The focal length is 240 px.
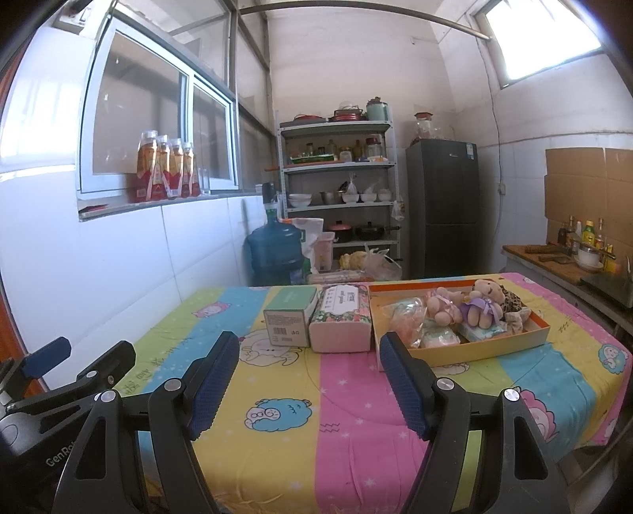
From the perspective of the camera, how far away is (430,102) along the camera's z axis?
192.7 cm

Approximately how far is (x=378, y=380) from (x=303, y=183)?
2251 millimetres

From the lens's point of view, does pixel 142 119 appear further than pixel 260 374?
Yes

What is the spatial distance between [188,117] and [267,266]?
2.482 ft

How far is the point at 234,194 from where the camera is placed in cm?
101.7

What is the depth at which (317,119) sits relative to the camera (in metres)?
1.829

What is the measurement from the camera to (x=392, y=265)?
1.173m

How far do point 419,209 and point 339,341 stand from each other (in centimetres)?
192.4

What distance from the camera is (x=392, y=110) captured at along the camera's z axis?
6.579 ft

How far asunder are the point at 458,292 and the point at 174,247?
2.157 ft

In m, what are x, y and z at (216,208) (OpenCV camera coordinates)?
(-0.355, -0.231, 0.846)

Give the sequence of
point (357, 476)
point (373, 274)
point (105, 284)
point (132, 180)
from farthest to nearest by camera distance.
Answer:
1. point (373, 274)
2. point (132, 180)
3. point (105, 284)
4. point (357, 476)

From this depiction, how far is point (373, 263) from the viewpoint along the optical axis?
123.3cm

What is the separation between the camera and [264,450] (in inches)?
7.53

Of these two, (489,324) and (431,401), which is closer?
(431,401)

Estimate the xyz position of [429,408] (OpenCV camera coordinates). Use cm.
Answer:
(4.0, 4.6, 6.6)

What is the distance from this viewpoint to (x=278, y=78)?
78.11 inches

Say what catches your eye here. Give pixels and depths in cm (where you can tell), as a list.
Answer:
- flowered tissue pack (342,316): 33.0 cm
- shallow orange-rimmed box (541,330)
- blue water jug (275,249)
- green carton (289,318): 35.1 cm
- dark fridge (442,206): 175.3 cm
